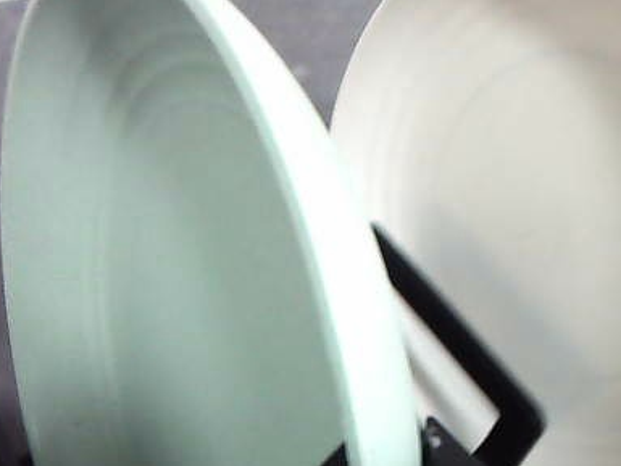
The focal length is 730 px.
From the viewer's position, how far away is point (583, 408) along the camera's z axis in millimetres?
252

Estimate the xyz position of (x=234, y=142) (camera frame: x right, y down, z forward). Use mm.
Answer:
(-17, -20, 171)

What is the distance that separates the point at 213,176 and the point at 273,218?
0.027m

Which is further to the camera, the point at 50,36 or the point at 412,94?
the point at 412,94

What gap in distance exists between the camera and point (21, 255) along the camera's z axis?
242 millimetres

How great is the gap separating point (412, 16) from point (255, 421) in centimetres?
18.6

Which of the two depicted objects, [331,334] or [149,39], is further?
[149,39]

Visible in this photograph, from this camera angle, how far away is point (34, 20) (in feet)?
0.643

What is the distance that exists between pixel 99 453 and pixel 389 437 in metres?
0.170

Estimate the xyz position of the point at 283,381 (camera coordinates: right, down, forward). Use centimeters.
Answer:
(-0.6, 3.4, 16.7)

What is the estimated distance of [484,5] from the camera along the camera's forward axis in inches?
10.75

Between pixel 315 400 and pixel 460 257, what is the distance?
0.165 meters

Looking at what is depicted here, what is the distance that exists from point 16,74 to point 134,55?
1.65 inches

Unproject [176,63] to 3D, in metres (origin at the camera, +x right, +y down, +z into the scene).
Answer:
(-0.030, -0.039, 0.179)

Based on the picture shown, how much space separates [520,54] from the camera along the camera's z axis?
27.2cm

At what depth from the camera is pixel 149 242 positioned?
21.7 centimetres

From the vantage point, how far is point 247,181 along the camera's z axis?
16.9cm

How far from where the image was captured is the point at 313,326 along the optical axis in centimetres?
15.5

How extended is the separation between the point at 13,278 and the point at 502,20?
190 mm

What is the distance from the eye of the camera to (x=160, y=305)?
0.710 ft

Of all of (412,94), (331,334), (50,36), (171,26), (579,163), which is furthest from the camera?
(412,94)

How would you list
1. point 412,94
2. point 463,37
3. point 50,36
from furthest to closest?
point 412,94
point 463,37
point 50,36

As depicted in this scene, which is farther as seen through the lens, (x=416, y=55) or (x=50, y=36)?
(x=416, y=55)
